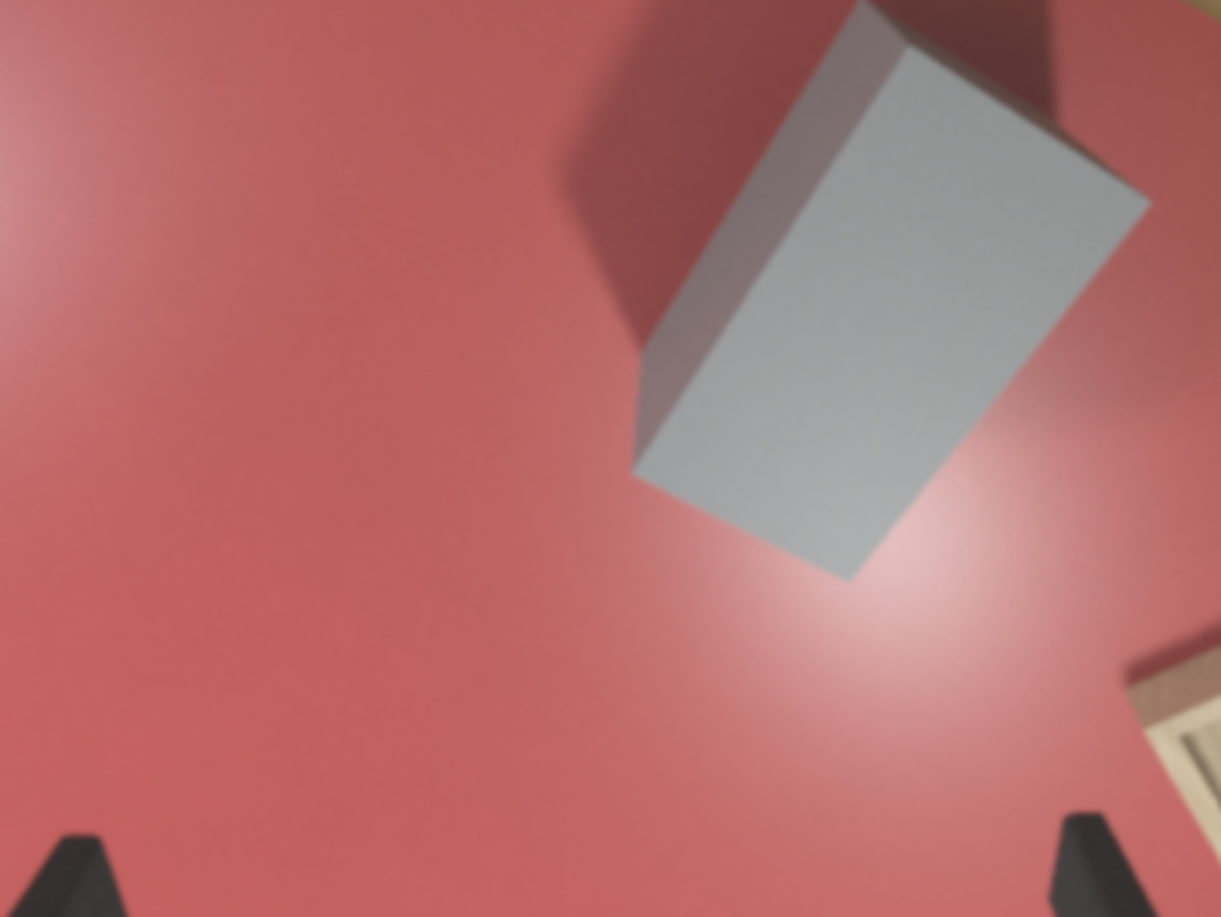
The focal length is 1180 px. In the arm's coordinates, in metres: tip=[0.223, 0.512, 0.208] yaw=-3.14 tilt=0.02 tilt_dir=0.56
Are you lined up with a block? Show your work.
Block: at (868, 294)
Spot straight below the gripper: (636, 303)
Gap right in the picture ≈ 0.043 m
Gap up in the picture ≈ 0.023 m
Picture right, in the arm's axes = (cos(yaw), sin(yaw)) = (cos(-3.14), sin(-3.14)) = (-1.000, -0.002)
Picture up, in the arm's axes = (-sin(yaw), cos(yaw)) = (0.002, -1.000)
Move = gap right × picture right + gap up × picture up = 0.043 × (-1.000, -0.002) + 0.023 × (0.002, -1.000) = (-0.043, -0.023) m
Goal = tip + move = (0.223, 0.512) + (-0.043, -0.023) = (0.180, 0.489) m
Distance to move = √((-0.043)² + (-0.023)²) = 0.049 m
Lined up (within 0.02 m)? 0.049 ≥ 0.02, so no
